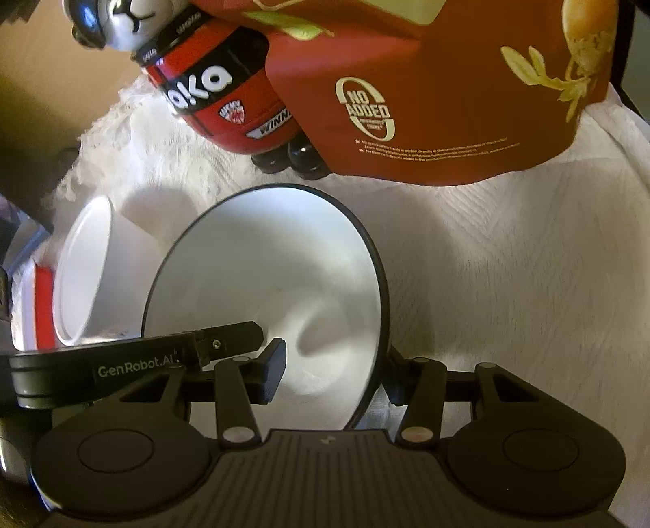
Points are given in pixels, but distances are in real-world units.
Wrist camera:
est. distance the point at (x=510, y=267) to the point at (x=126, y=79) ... 0.39 m
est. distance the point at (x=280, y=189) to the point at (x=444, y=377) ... 0.10 m
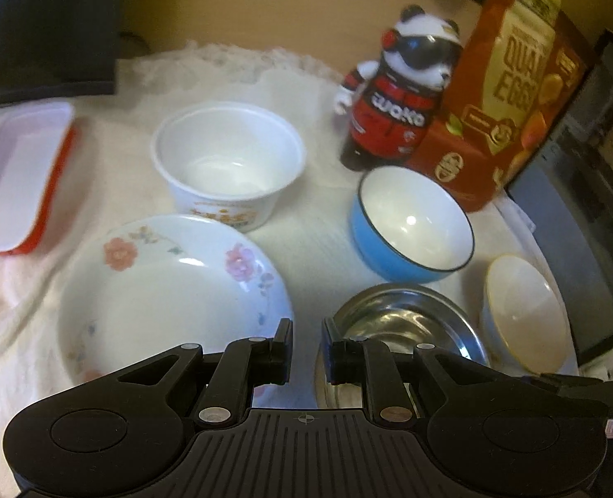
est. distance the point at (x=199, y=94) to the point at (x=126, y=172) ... 0.15 m
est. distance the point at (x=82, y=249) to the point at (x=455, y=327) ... 0.37 m
